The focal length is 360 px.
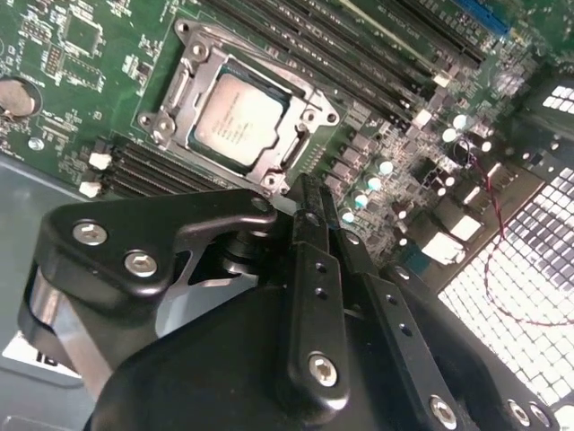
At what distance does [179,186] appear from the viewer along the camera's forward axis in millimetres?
228

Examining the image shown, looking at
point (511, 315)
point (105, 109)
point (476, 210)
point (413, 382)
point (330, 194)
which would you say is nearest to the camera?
point (413, 382)

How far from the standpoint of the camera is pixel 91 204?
78 millimetres

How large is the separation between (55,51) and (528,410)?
251mm

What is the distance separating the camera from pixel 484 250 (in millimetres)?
218

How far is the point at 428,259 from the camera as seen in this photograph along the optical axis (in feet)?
0.83

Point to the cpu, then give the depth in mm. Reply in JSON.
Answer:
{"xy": [238, 121], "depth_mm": 205}

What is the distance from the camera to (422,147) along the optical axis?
0.23 m

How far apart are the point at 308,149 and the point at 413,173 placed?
2.84 inches

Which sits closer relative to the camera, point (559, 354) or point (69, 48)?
point (559, 354)

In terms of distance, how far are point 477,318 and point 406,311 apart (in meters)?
0.14

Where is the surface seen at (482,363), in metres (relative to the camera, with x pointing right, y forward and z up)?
(0.049, 0.088, -0.037)

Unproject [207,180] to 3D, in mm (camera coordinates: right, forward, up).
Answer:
(-51, 230, 22)

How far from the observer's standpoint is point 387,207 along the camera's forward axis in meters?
0.25

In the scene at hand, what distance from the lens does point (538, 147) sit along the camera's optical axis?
21.2 cm

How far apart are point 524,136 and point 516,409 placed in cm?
19.3

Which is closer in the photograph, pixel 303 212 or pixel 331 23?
pixel 303 212

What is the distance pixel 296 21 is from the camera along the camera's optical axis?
0.613ft
